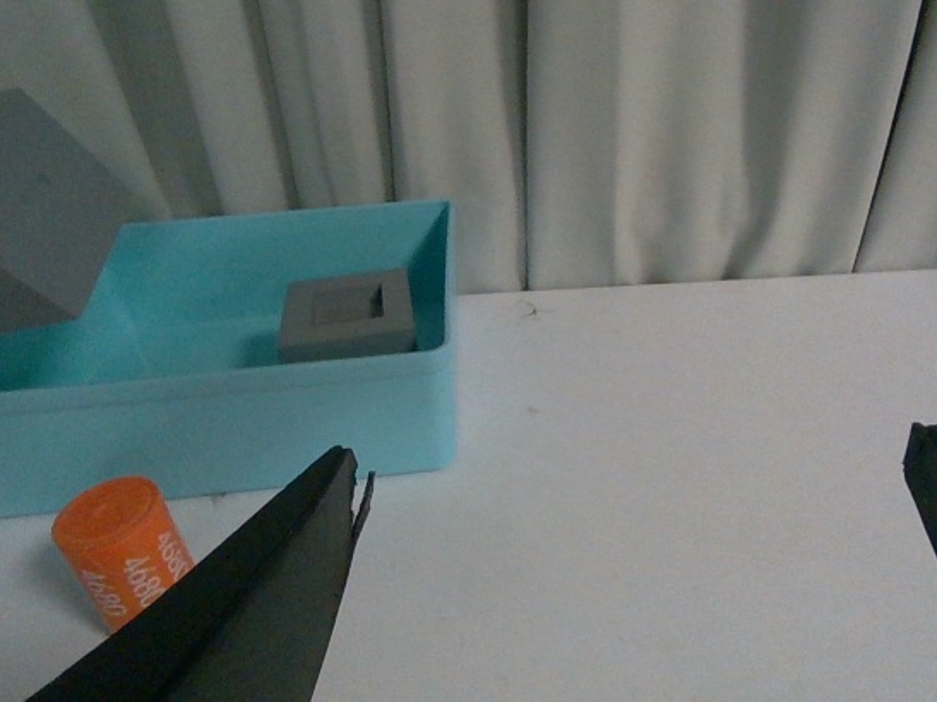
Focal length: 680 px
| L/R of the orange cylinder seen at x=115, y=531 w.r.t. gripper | left |
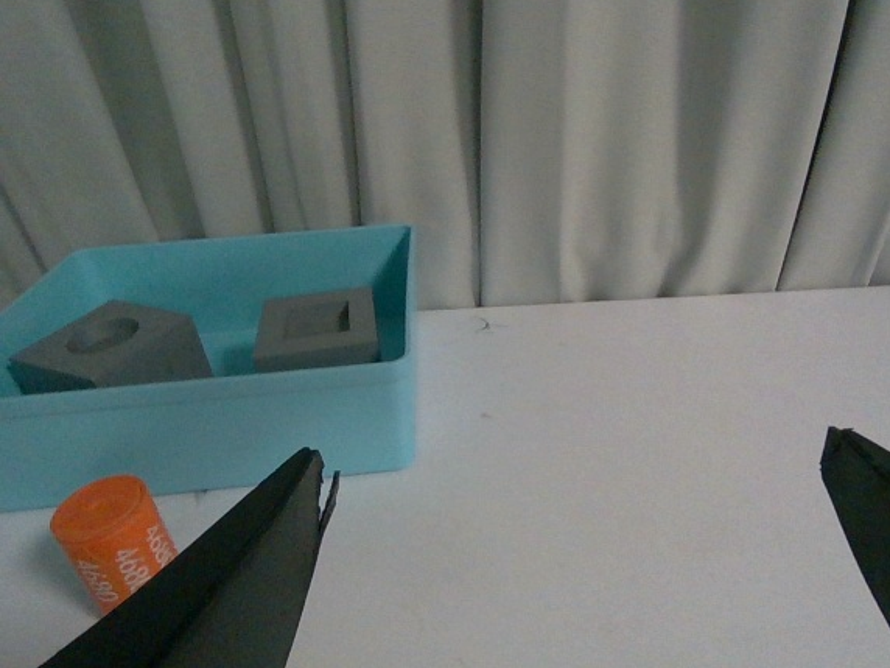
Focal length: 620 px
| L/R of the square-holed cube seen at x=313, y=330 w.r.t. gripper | left |
